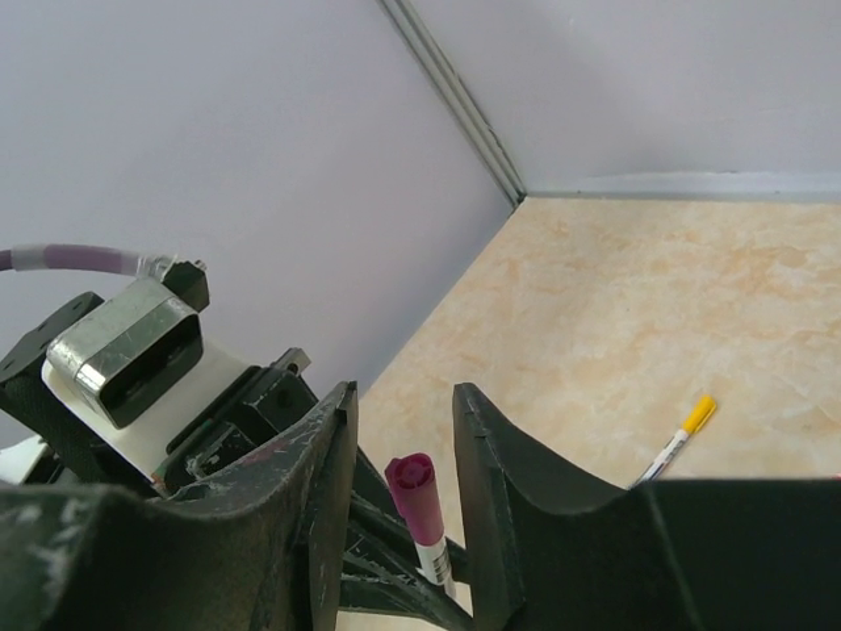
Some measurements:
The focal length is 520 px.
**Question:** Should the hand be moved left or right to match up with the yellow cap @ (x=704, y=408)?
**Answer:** Easy: right.

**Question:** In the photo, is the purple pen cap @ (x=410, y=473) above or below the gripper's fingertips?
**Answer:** In the photo, the purple pen cap @ (x=410, y=473) is below the gripper's fingertips.

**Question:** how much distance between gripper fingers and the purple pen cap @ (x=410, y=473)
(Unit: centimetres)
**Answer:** About 2.4 centimetres.

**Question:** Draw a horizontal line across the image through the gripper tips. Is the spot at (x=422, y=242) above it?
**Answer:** Yes.

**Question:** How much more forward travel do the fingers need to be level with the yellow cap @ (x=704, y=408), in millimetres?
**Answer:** Something like 162 millimetres.

